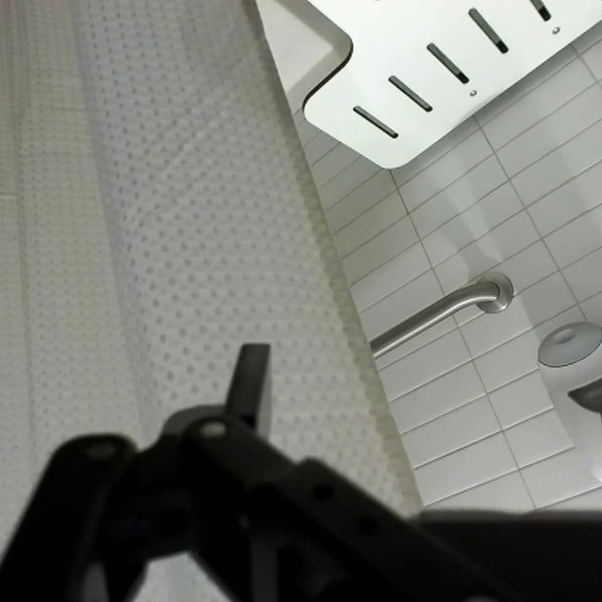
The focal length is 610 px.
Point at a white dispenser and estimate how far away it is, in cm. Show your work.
Pixel: (586, 410)
Edges: (585, 321), (598, 480)
Span in the image = sqrt((598 - 585)^2 + (480 - 321)^2) = 160 px
Real span ≈ 25.3 cm
Distance = focal length * real span / span in the image = 610 * 25.3 / 160 = 96.5 cm
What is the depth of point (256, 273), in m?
0.309
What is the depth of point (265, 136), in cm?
36.3
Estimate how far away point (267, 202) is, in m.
0.338
